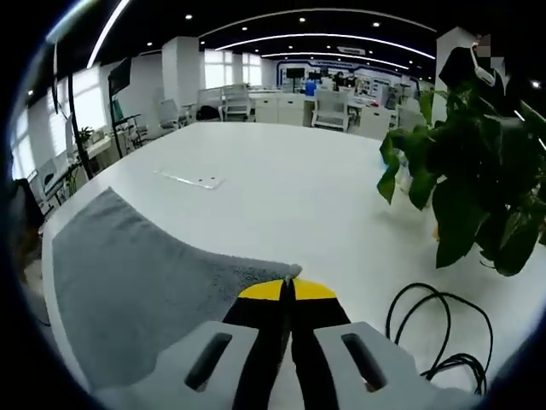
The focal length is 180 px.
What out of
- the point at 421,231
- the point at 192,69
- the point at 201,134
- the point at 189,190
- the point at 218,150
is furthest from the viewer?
the point at 192,69

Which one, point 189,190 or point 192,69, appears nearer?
point 189,190

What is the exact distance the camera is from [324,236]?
297 mm

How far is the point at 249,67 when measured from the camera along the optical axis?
5.450 metres

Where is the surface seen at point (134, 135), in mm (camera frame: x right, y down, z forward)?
(-2464, -1082, 2081)

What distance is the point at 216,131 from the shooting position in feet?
2.733

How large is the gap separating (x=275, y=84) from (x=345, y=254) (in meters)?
7.221

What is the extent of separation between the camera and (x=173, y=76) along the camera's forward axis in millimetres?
2838

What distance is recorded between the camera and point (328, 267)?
24.8 centimetres

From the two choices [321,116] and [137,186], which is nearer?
[137,186]

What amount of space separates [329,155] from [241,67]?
6.872m

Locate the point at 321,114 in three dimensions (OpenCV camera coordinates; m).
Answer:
(0.528, -1.198, 2.259)

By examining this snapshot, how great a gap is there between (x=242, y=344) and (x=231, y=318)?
21 millimetres

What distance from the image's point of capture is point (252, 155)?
567mm

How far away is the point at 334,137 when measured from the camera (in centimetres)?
74.0

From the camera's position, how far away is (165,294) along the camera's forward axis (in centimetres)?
19.5

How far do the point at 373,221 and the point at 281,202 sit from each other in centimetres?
19.0

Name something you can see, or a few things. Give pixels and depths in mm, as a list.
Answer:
- white table (281, 188): 414 mm
